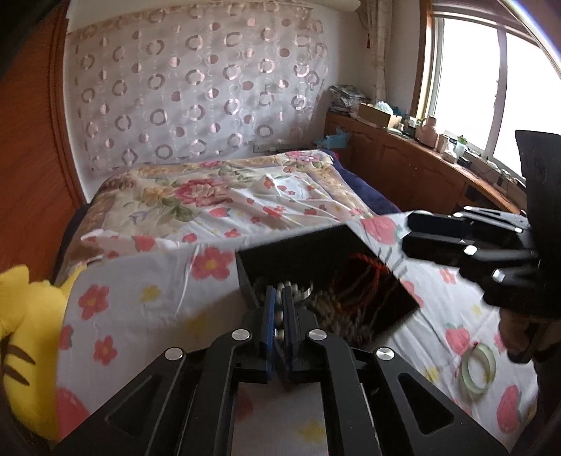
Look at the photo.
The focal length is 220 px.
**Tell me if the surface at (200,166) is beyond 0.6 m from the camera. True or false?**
true

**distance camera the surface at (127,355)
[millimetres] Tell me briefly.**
The surface at (127,355) lies at roughly 149 mm from the camera.

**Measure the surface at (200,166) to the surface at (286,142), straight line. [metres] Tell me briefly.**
The surface at (200,166) and the surface at (286,142) sit about 1.087 m from each other.

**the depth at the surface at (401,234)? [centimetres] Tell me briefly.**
From the lens, the surface at (401,234) is about 32.5 cm away.

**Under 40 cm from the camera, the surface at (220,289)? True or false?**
true

